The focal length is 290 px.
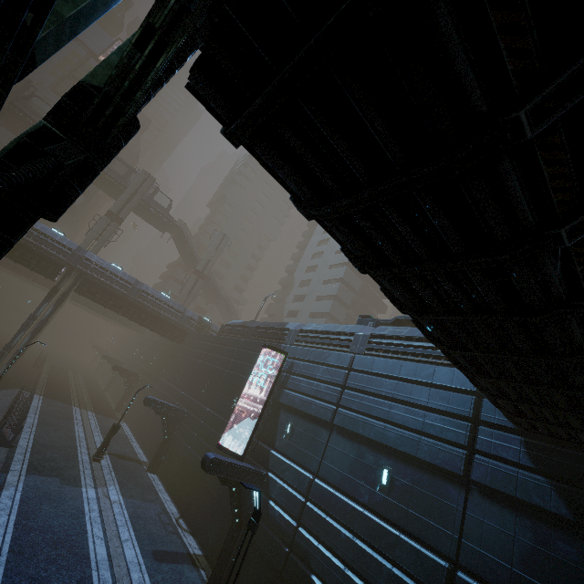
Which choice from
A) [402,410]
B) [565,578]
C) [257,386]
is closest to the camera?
[565,578]

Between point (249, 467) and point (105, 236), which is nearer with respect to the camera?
point (249, 467)

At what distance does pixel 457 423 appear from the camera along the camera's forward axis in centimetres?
1033

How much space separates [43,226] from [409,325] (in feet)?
107

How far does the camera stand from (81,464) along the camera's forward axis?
61.9ft

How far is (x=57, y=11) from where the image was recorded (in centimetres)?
257

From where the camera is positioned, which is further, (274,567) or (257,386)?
(257,386)

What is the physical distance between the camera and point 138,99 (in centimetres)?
262

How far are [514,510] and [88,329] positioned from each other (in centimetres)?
9118

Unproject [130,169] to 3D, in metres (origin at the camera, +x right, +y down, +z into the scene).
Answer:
(-24.06, -18.23, 43.38)

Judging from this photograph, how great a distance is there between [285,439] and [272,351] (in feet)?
20.5

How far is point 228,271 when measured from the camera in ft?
217

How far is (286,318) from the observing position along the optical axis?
48.4 m

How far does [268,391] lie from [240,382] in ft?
11.8

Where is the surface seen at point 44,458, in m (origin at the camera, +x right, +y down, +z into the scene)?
(-14.86, 9.99, 17.52)

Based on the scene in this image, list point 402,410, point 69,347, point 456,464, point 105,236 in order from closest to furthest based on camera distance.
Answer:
1. point 456,464
2. point 402,410
3. point 105,236
4. point 69,347

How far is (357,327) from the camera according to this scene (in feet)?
57.1

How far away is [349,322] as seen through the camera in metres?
44.0

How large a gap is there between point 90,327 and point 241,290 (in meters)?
43.4

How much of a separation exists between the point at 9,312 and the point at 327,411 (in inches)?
3373

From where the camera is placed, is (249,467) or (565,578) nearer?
(565,578)

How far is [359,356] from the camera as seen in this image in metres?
15.0

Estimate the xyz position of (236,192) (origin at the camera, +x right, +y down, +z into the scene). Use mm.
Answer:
(-12986, -23289, 68688)
